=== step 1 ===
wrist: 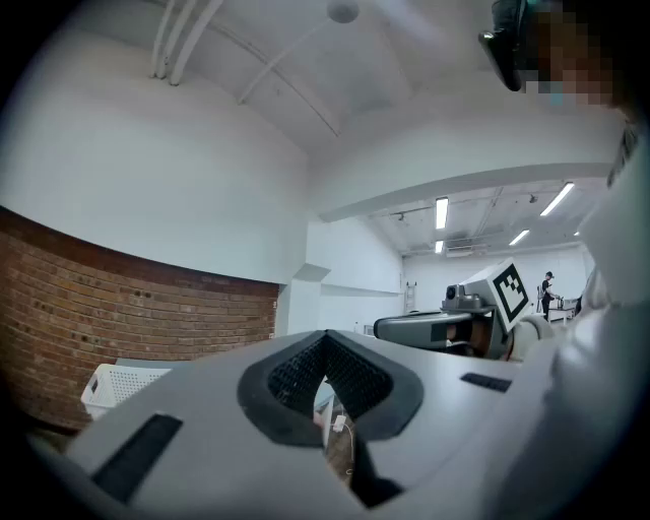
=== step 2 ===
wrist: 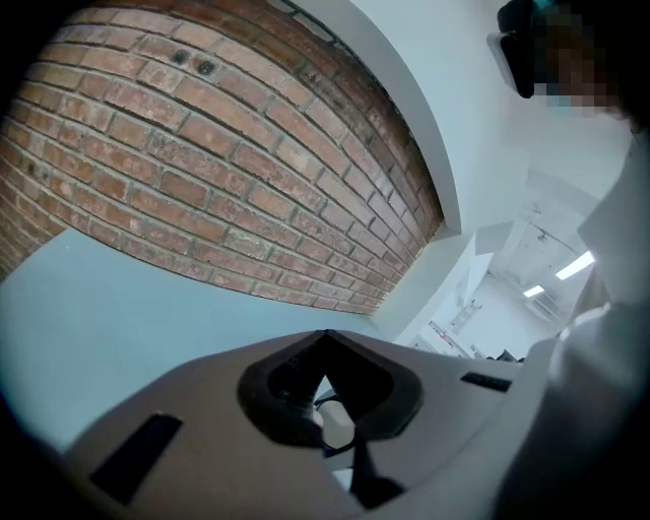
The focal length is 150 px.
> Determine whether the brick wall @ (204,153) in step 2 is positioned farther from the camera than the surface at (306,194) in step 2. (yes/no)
No.
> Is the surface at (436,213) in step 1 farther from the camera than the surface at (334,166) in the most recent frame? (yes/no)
Yes.
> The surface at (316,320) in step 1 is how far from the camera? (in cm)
157 cm.
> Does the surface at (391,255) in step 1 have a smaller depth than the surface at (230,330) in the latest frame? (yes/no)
No.
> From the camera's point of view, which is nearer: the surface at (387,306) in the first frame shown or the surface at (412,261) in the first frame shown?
The surface at (387,306) in the first frame shown.
